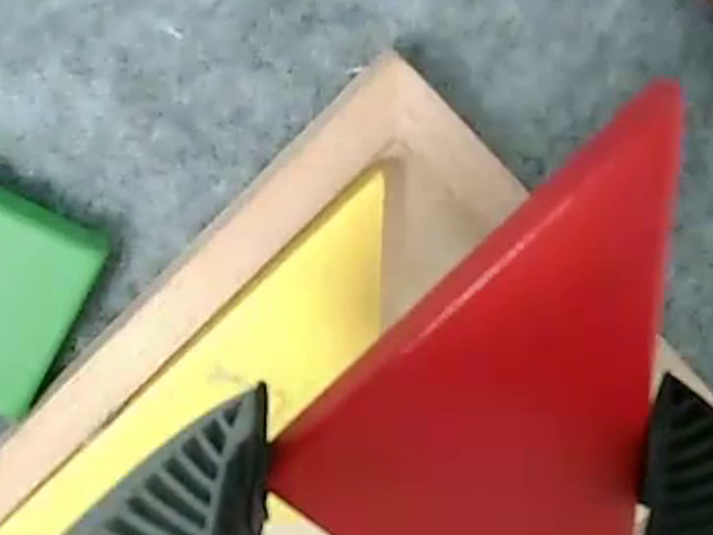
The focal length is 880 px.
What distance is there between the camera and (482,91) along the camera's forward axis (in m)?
0.153

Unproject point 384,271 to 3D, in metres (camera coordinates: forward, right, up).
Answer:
(0.153, 0.005, -0.001)

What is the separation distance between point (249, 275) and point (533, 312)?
58mm

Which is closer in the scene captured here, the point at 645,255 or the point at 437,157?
the point at 645,255

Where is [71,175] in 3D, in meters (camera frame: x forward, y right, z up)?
(0.151, -0.048, 0.015)

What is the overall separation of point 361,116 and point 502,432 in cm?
5.7

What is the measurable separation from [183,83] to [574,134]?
0.223 feet

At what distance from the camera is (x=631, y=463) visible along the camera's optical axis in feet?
0.389

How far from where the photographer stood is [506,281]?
0.356 feet

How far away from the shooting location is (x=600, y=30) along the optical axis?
15.1 cm

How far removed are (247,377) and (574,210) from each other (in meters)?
0.074

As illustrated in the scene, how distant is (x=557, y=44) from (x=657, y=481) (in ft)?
0.261

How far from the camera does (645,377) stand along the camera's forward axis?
0.374 ft

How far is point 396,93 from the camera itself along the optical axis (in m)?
0.142

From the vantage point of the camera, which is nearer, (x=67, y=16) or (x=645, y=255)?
(x=645, y=255)

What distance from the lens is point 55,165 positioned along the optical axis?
0.492 feet

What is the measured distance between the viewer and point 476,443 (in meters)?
0.117

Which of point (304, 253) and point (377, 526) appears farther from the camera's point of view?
point (304, 253)

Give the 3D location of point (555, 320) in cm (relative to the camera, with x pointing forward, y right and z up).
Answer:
(11.0, 2.5, -0.7)

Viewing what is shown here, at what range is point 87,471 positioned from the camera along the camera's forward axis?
162 millimetres

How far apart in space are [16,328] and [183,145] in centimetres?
4.1
